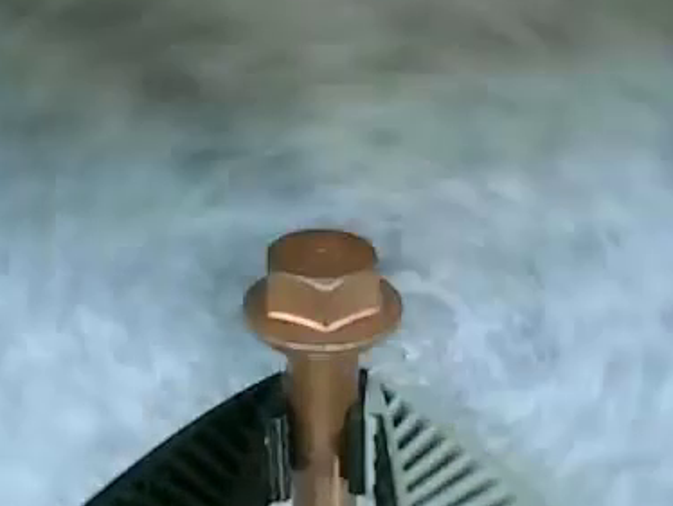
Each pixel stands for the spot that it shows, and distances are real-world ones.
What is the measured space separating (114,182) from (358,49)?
0.124 ft

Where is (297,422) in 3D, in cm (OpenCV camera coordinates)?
(-0.6, 2.5, 11.8)

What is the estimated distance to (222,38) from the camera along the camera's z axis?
0.325ft

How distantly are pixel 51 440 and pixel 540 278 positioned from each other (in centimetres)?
8.6

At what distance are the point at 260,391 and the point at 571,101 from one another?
0.060 m

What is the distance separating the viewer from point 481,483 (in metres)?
0.099

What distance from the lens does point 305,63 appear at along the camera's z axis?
3.95 inches

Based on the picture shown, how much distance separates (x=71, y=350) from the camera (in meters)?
0.127

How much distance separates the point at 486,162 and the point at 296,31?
0.030 meters

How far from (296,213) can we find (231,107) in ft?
0.057

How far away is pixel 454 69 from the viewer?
10.0cm

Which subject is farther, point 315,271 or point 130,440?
point 130,440

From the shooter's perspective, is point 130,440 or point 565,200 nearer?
point 565,200

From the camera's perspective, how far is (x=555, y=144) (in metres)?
0.105

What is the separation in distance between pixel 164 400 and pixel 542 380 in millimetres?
61

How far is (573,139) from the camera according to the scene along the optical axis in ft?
0.342

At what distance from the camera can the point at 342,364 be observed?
0.114 metres

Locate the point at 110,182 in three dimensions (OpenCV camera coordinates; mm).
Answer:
(-31, -9, 110)

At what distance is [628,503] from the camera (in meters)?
0.141

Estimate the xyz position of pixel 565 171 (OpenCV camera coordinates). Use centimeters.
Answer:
(3.0, -1.1, 10.7)
